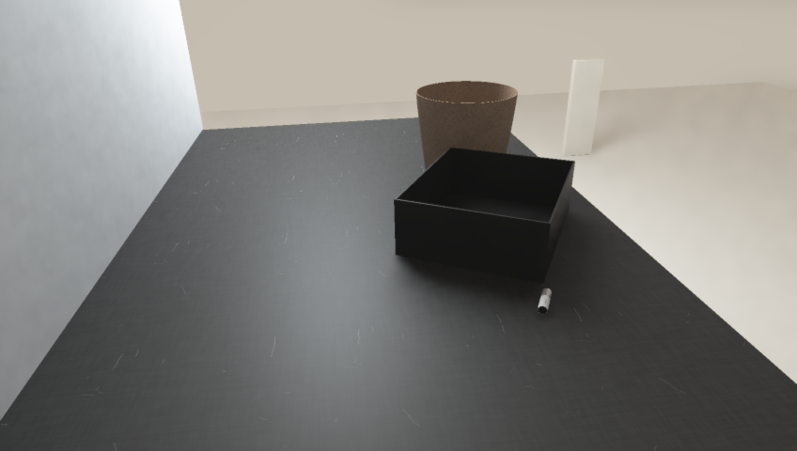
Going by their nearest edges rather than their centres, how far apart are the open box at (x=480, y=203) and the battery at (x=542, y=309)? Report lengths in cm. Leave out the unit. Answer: 3.2
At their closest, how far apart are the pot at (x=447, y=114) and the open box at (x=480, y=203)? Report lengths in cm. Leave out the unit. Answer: 2.9
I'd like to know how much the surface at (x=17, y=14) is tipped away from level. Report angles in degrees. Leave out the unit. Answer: 90
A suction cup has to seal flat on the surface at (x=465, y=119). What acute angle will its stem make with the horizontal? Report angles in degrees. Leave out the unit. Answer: 6
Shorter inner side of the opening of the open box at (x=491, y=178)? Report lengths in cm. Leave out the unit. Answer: 25.2
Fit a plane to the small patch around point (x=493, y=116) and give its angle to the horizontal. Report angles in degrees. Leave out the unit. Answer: 84
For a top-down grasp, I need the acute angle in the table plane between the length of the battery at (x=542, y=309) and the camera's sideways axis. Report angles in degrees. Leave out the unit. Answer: 69
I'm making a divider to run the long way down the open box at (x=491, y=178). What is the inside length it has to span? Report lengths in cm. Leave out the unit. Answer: 29.0
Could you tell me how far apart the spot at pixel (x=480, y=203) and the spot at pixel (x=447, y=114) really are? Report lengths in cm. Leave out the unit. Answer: 20.3
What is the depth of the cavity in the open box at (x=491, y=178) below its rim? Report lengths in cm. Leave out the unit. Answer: 10.4
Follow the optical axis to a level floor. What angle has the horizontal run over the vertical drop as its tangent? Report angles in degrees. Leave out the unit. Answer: 63
